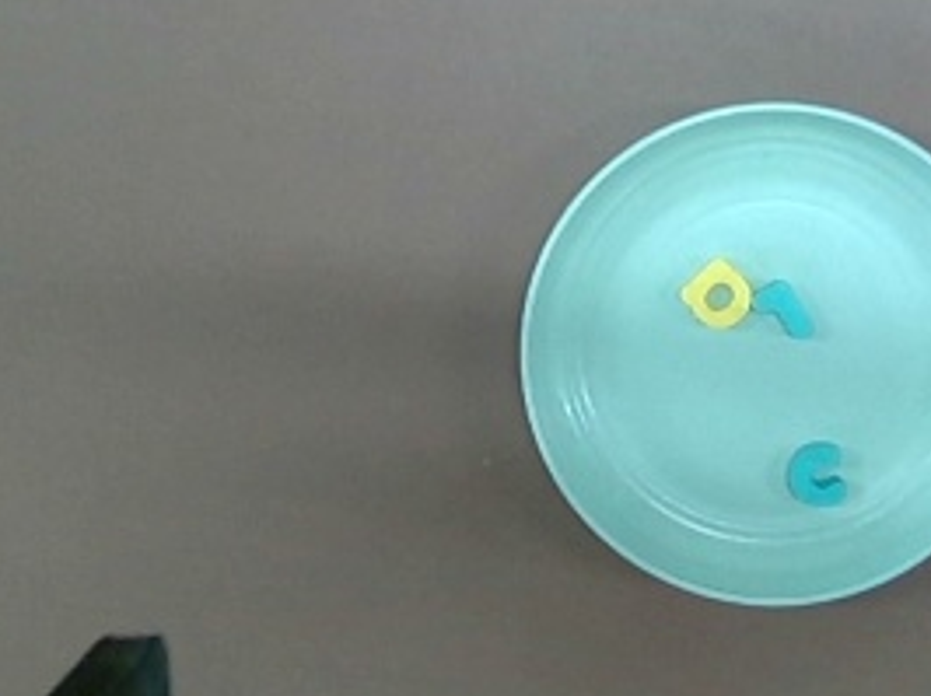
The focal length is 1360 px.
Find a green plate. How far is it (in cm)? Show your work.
Location: (887, 354)
Edge pixels: (777, 106), (777, 603)
Size in pixels = 603 − 106 = 497 px
True size ≈ 19.6 cm
Distance = focal length × true size / size in pixels = 1360 × 19.6 / 497 = 53.6 cm
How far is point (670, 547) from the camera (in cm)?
53.9
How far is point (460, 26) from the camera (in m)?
0.550
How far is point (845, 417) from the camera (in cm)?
54.7
